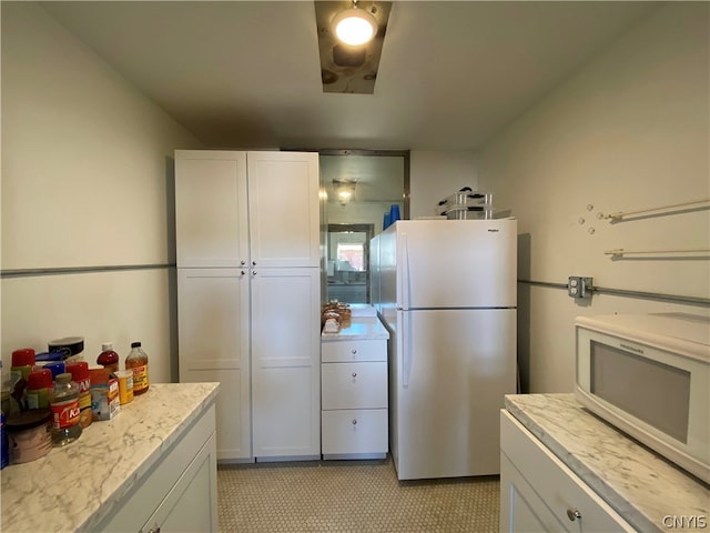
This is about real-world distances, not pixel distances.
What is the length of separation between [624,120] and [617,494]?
1.46 metres

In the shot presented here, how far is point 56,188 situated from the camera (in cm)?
116

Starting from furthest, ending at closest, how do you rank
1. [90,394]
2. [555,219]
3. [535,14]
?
[555,219] → [535,14] → [90,394]

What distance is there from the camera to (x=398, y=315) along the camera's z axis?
1.74 metres

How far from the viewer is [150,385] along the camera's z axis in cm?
123

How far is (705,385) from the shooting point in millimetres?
622

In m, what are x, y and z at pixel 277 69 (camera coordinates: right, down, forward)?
(-0.39, -1.01, 1.48)

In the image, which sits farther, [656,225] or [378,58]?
[378,58]

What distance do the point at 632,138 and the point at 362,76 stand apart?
1.28m

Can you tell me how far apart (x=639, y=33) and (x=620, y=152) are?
0.46m

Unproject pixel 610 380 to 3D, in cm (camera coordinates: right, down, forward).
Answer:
(77, 34, 87)

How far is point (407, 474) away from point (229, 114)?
8.41 feet

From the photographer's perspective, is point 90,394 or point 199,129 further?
point 199,129

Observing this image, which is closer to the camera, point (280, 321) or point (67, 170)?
point (67, 170)

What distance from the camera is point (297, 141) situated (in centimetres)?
237

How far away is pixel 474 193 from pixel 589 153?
0.66 meters

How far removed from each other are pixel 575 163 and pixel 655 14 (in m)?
0.61

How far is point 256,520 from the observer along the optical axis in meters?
1.56

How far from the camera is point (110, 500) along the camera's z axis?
25.4 inches

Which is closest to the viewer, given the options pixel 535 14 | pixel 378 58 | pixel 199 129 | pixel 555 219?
pixel 535 14

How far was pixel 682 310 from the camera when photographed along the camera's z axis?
1060 millimetres

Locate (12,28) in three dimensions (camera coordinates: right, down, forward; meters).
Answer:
(-1.21, -0.84, 1.03)

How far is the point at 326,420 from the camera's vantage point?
1.92 meters
